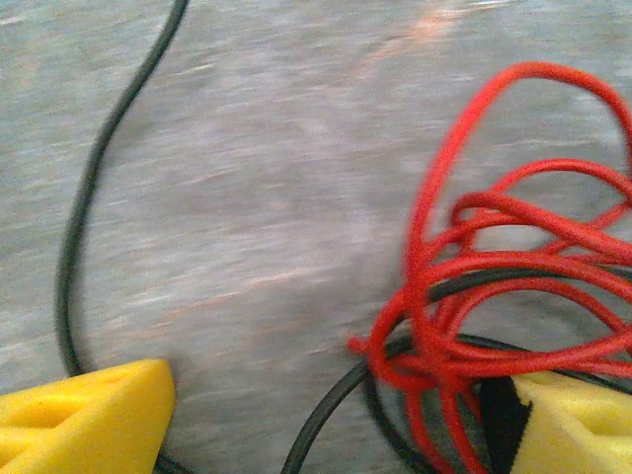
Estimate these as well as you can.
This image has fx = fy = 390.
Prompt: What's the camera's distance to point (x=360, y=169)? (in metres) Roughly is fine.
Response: Approx. 0.11 metres

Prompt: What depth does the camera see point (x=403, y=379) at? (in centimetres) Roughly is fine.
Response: Approx. 9 centimetres

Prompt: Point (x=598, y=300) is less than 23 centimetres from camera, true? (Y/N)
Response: Y

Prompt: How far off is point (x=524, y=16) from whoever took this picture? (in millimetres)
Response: Approx. 121 millimetres

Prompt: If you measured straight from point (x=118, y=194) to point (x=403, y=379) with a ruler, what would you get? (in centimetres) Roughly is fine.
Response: Approx. 9 centimetres

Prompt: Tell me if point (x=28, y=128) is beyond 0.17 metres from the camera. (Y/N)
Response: N

